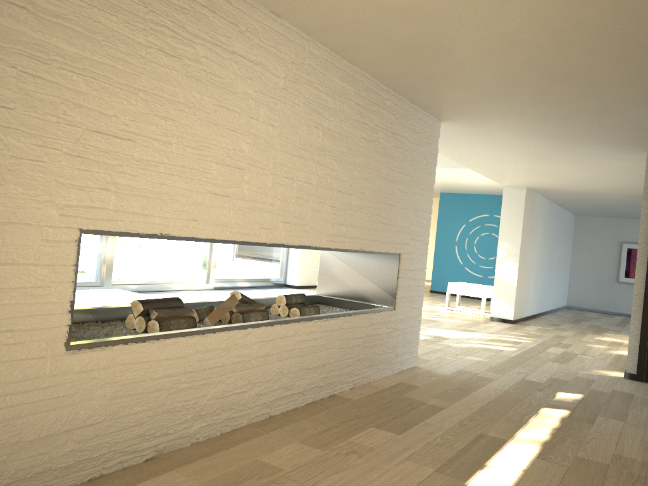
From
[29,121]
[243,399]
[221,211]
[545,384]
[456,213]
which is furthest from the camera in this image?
[456,213]

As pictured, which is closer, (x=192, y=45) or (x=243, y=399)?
(x=192, y=45)

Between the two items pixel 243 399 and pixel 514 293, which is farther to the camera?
pixel 514 293

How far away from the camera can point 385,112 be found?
3.64 metres

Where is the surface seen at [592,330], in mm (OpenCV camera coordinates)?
(3899, 1377, 8144)

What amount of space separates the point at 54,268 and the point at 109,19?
85 cm

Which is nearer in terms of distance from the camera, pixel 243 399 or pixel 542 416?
pixel 243 399

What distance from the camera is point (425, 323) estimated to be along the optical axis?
7.05 meters

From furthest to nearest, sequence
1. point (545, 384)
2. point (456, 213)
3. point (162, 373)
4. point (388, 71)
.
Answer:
1. point (456, 213)
2. point (545, 384)
3. point (388, 71)
4. point (162, 373)

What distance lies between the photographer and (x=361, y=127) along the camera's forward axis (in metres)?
3.39

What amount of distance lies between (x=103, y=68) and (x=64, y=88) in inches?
6.6

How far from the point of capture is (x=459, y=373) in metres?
4.36

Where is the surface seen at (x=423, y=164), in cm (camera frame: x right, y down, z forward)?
(75, -54, 423)

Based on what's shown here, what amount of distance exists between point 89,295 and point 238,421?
2321 mm

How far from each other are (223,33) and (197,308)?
5.21 feet

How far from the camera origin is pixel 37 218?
5.71ft

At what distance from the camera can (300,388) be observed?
3066 mm

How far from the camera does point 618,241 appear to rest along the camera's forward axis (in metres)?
11.3

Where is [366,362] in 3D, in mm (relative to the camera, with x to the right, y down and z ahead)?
(278, 836, 3708)

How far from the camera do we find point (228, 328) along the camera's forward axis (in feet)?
8.36

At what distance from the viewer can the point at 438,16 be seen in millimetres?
2466

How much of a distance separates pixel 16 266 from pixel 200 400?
102 centimetres

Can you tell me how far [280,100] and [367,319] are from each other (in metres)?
1.61
